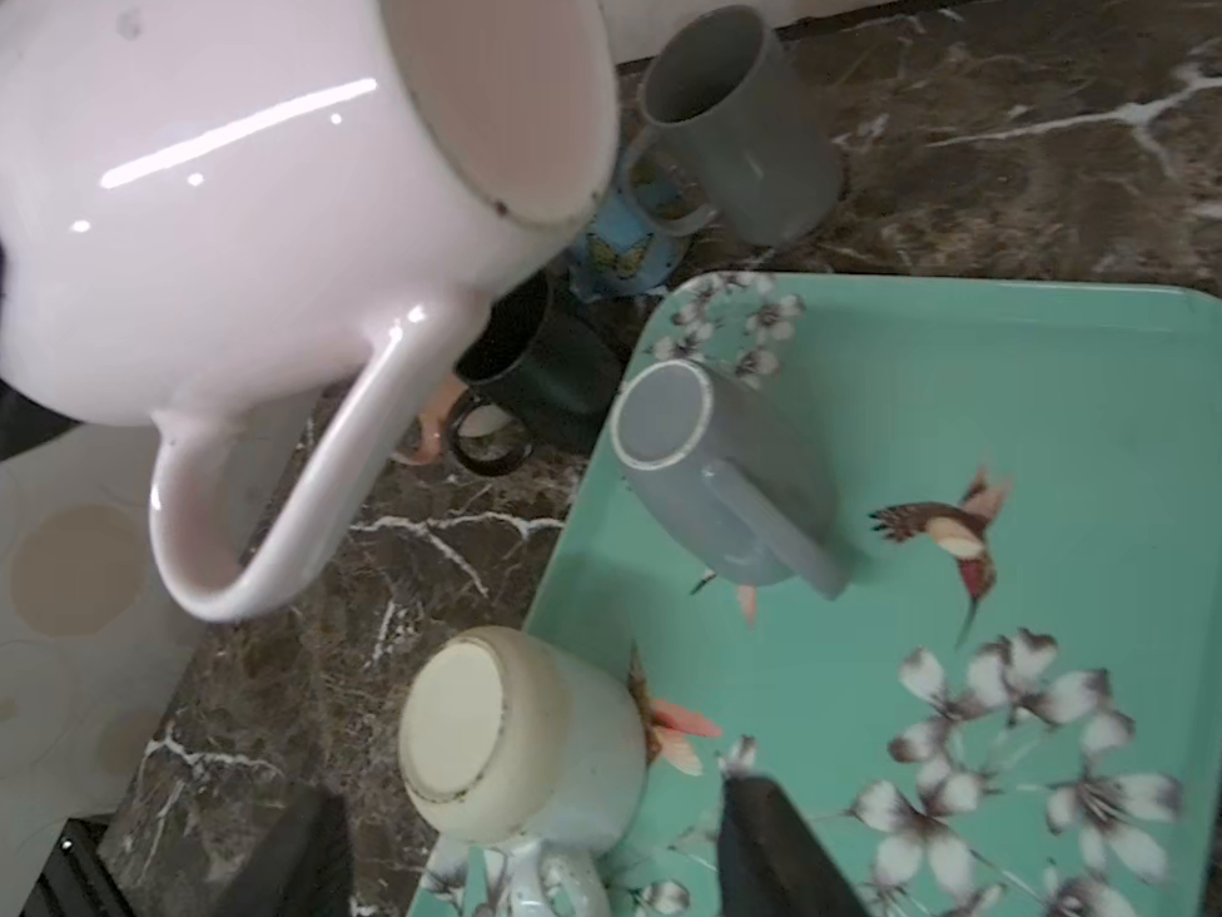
**If this image were rotated a full 360 degrees, on which side of the grey mug at column 724, row 470 would the white mug at column 281, row 115 be, left or right?**
Left

**If a person has spotted the white mug at column 281, row 115, is looking rightward in the picture the right advice for finding the grey mug at column 724, row 470?**
Yes

